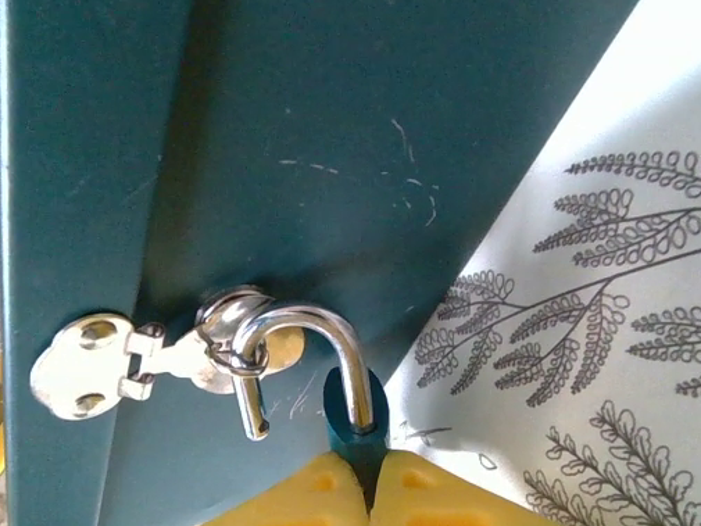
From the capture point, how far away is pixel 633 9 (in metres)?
0.075

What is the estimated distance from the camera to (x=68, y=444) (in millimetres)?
90

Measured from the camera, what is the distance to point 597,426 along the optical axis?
0.261 feet

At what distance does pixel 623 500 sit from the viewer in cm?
7.6

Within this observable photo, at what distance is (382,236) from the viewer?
8.7cm

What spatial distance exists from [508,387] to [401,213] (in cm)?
3.7

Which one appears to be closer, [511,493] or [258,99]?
[258,99]

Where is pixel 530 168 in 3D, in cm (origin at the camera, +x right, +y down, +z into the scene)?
(3.0, -1.6, 9.0)

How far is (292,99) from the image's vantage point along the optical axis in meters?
0.063

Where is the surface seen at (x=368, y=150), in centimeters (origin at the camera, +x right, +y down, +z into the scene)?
(0.2, -1.5, 7.3)

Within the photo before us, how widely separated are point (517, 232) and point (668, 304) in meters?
0.028

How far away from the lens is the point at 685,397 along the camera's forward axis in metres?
0.069

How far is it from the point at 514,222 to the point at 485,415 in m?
0.036

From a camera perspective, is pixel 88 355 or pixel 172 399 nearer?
pixel 88 355

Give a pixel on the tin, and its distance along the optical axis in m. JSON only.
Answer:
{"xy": [332, 111], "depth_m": 0.067}

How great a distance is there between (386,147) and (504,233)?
32 mm

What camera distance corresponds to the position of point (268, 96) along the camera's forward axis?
0.062 m
